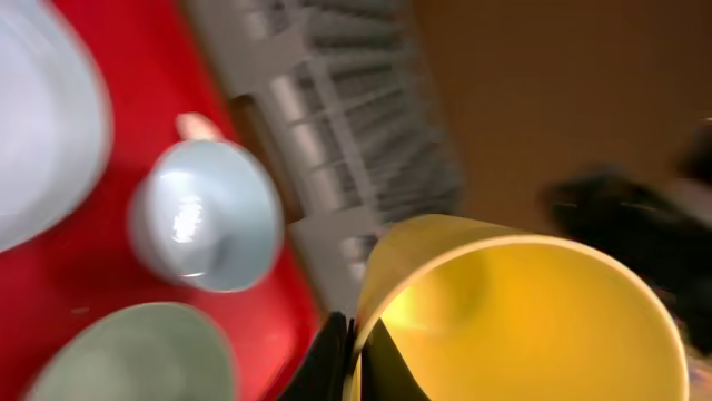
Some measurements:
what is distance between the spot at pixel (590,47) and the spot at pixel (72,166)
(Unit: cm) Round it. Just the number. 86
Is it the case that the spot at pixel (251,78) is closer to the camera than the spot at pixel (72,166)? no
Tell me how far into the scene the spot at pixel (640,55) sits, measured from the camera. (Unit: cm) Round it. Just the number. 69
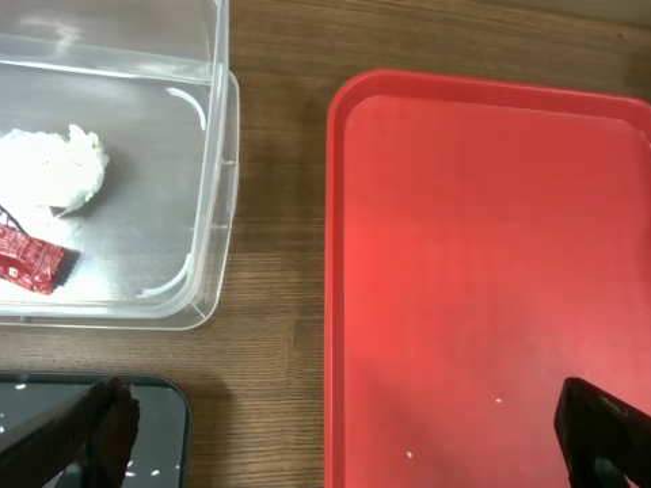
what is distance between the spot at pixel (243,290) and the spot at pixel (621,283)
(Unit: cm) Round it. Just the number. 29
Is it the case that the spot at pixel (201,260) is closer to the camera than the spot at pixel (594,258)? yes
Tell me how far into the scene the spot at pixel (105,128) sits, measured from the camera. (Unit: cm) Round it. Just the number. 31
